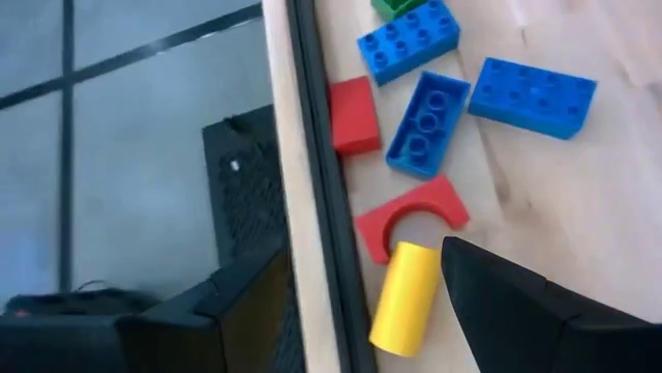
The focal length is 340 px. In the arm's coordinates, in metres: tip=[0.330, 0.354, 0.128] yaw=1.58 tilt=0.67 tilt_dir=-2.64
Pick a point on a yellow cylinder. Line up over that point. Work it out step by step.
Yellow cylinder: pixel (401, 296)
Where the gripper would land: (407, 256)
Gap right in the picture ≈ -0.004 m
Gap up in the picture ≈ -0.022 m
Picture right, in the arm's axes = (cos(yaw), sin(yaw)) = (cos(1.58), sin(1.58)) = (-0.009, 1.000)
Picture up, in the arm's axes = (-sin(yaw), cos(yaw)) = (-1.000, -0.009)
Move = gap right × picture right + gap up × picture up = -0.004 × (-0.009, 1.000) + (-0.022) × (-1.000, -0.009) = (0.022, -0.004) m
Target = tip + move = (0.330, 0.354) + (0.022, -0.004) = (0.352, 0.350) m
Distance to move = √(0.022² + (-0.004)²) = 0.022 m
Lined up before moving (within 0.02 m)? 0.022 ≥ 0.02, so no
